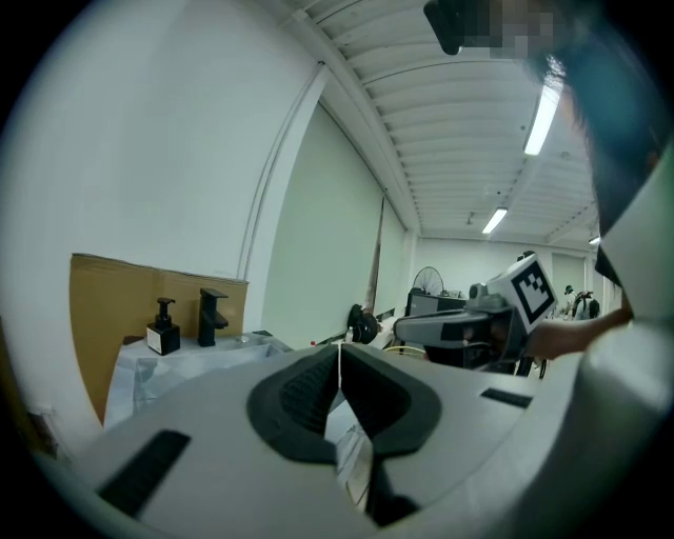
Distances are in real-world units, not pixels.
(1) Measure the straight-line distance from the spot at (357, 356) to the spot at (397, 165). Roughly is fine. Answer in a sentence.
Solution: It's about 253cm.
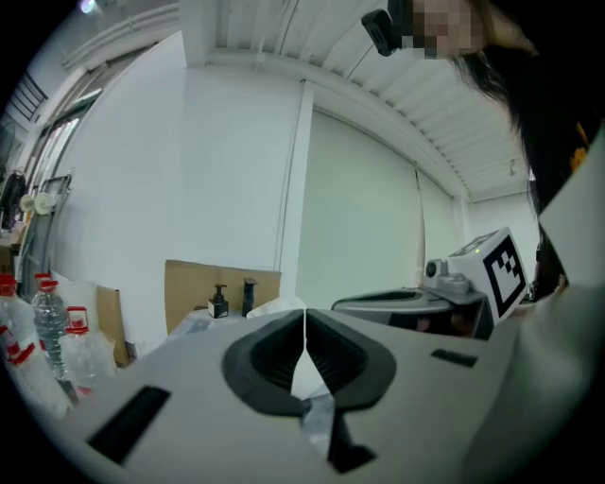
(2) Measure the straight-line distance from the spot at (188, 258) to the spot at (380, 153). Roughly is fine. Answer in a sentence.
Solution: It's about 201cm.
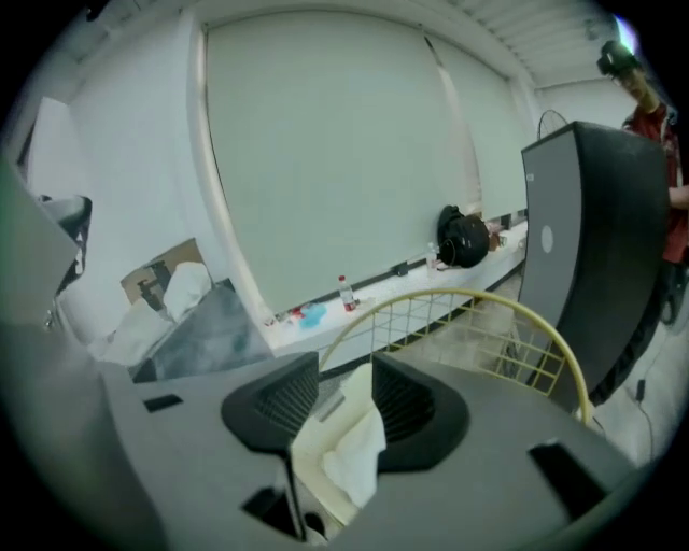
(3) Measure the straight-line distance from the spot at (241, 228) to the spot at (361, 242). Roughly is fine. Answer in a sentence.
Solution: It's about 63cm.
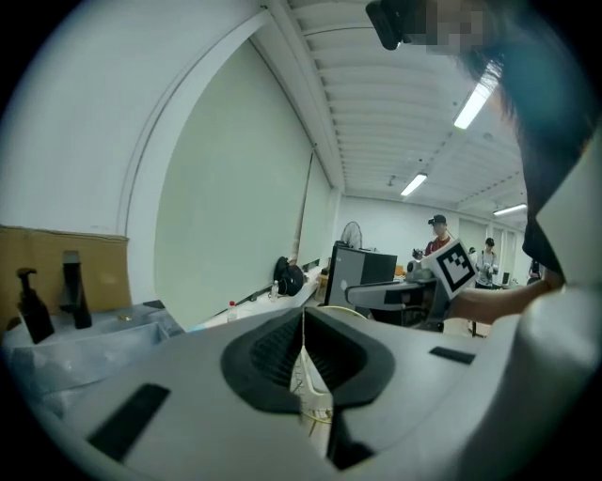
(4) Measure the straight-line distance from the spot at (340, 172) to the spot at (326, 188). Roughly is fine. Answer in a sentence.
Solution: It's about 49cm.
